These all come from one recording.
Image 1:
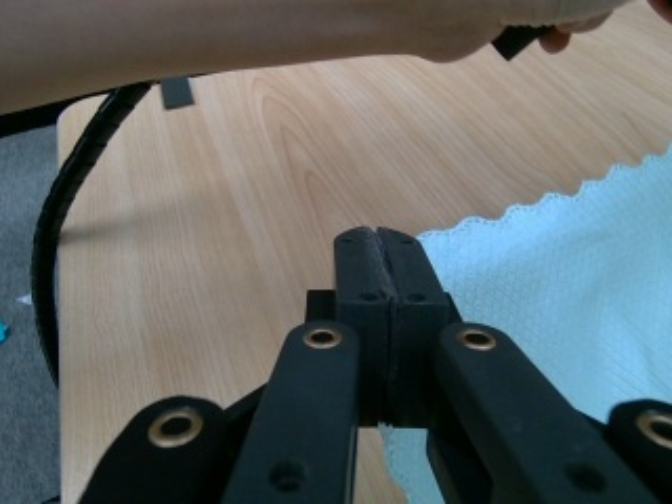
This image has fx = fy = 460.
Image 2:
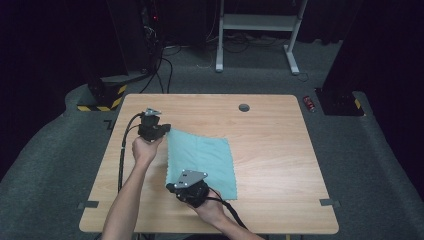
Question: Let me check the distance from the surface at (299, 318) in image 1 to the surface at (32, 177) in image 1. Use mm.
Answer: 1409

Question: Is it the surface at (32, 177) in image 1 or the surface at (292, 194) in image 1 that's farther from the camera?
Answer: surface at (32, 177) in image 1

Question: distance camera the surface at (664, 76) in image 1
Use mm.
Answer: 350

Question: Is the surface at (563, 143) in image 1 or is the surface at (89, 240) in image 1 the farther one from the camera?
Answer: surface at (563, 143) in image 1

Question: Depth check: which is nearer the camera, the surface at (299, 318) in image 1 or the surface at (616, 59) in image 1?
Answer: surface at (299, 318) in image 1

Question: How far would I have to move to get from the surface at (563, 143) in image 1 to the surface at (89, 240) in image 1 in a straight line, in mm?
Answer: 288

